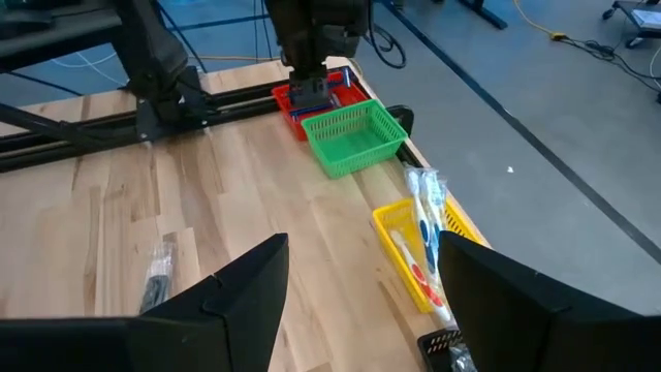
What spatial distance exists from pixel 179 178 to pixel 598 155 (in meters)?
2.182

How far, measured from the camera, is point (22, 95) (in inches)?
76.23

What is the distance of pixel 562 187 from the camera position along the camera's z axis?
1701 millimetres

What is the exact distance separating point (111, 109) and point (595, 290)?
1762 mm

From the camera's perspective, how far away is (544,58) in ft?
8.290

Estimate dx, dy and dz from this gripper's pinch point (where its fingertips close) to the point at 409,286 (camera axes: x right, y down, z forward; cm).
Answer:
(8.6, 11.4, 33.1)

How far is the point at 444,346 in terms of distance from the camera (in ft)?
1.259

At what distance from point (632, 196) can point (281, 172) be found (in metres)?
1.934

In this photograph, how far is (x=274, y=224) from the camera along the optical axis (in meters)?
0.513

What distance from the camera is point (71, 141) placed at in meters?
0.561

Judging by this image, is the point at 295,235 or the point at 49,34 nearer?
the point at 295,235

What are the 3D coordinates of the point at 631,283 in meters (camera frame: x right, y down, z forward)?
(1.228, 0.405, 1.376)

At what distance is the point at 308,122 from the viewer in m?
0.580

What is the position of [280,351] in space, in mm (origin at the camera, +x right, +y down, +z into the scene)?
(-68, 199, 401)

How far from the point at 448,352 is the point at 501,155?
1684 mm

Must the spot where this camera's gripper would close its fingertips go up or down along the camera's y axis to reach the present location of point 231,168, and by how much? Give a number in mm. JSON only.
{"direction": "up", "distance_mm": 49}

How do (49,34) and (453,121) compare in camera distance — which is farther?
(453,121)

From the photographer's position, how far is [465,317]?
0.088 meters

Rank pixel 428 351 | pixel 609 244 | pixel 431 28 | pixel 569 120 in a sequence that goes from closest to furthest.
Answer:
pixel 428 351
pixel 609 244
pixel 569 120
pixel 431 28

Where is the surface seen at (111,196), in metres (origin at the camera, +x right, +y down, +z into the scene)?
(-0.365, 0.017, 0.536)

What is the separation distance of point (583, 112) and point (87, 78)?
10.493 feet

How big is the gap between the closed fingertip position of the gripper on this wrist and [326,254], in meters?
0.384

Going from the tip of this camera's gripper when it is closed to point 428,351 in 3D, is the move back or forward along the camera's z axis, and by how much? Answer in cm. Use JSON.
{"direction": "forward", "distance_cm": 26.1}

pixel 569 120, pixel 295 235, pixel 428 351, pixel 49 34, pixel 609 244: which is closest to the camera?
pixel 428 351

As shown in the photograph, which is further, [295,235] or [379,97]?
[379,97]

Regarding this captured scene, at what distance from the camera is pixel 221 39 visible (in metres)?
2.613

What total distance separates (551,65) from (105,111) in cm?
283.7
